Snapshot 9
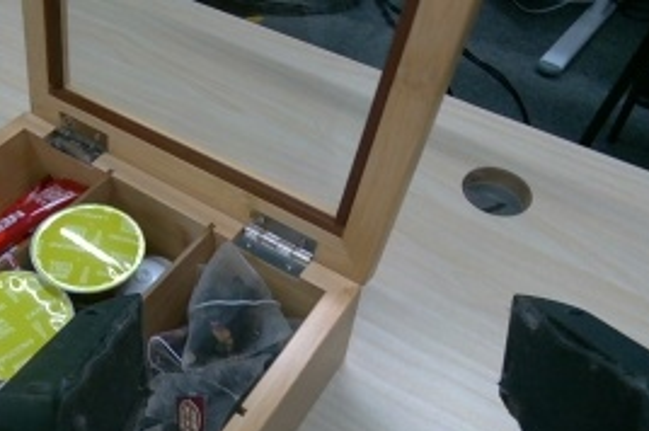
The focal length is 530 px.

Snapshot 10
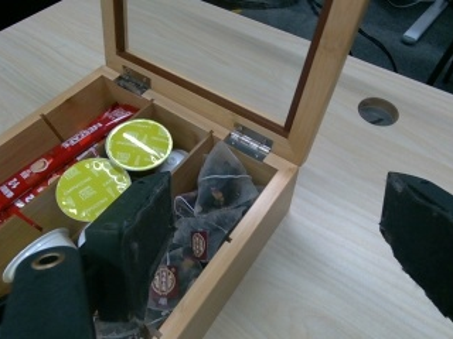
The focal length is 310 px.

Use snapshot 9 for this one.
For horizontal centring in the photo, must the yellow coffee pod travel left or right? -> right
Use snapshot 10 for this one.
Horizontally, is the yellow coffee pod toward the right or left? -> left
